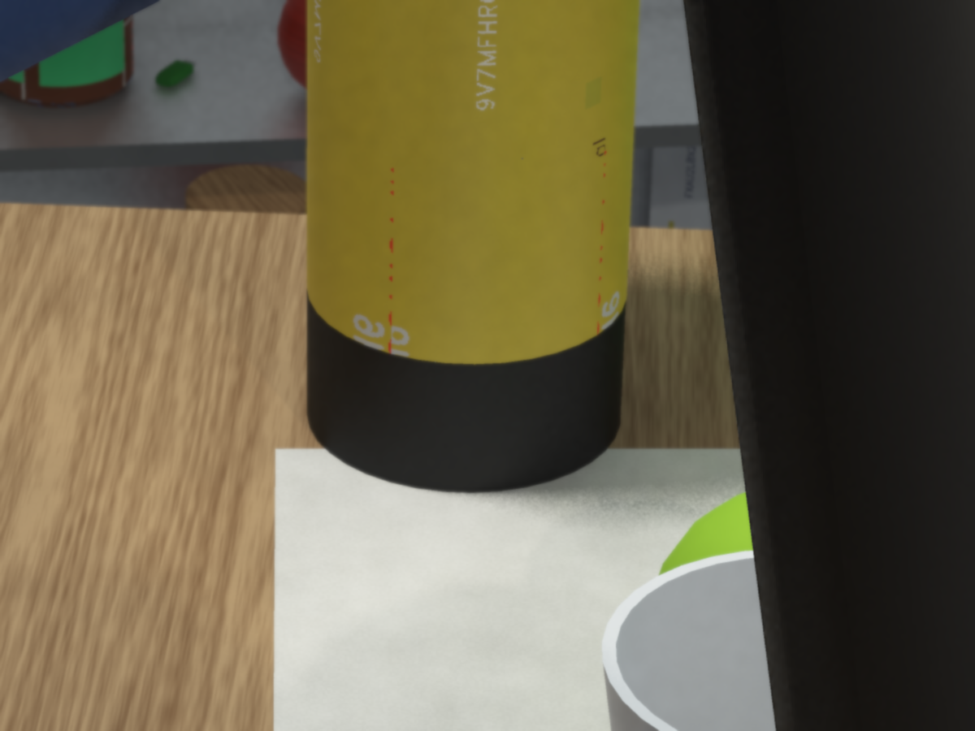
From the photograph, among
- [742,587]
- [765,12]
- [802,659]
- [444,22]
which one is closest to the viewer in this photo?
[765,12]

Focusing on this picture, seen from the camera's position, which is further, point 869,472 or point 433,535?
point 433,535

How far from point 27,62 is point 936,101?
0.598 ft

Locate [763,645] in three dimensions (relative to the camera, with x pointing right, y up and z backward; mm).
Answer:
(62, -63, -935)

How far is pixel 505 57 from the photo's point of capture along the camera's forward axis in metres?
1.070

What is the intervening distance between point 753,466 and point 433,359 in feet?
1.501

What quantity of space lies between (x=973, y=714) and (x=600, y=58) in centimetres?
46.5

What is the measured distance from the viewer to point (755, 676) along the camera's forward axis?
3.076 feet

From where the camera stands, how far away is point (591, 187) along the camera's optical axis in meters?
1.102

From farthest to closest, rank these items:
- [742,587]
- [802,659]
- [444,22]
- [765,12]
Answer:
1. [444,22]
2. [742,587]
3. [802,659]
4. [765,12]

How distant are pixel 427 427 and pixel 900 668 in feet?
1.597

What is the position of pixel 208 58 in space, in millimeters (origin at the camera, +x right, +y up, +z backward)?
(-171, 189, -2568)

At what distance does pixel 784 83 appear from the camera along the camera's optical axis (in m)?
0.612

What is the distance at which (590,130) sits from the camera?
1093 mm

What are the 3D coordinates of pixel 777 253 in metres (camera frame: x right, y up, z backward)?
(0.044, 0.017, -0.628)

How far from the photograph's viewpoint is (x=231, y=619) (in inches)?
42.32

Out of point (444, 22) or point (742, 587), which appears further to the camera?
point (444, 22)

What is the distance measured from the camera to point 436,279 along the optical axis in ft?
3.613

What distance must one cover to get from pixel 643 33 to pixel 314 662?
5.212ft

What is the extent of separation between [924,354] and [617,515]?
1.663 feet

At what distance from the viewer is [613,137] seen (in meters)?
1.104

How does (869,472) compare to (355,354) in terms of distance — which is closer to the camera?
(869,472)

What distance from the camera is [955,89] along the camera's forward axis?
60.3cm
